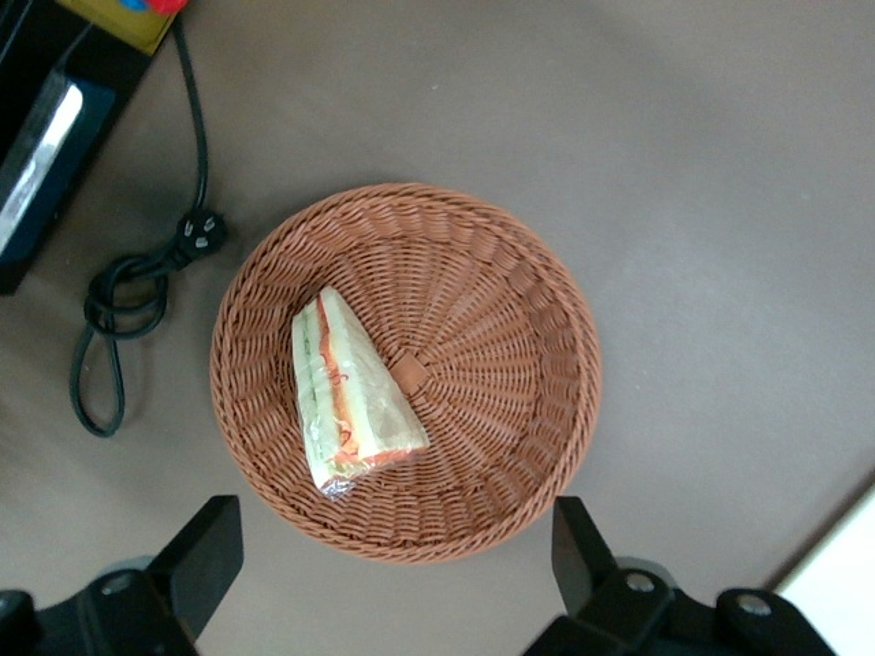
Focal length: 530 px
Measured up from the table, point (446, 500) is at 2.2 centimeters.
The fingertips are 28.5 centimeters off the table.
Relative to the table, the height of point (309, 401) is 9.2 centimeters.
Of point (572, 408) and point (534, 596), point (534, 596) is lower.
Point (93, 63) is 6.5 centimeters above the table.
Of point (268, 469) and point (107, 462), point (268, 469) is higher.
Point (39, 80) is 9.7 centimeters above the table.
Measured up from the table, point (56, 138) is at 10.0 centimeters.
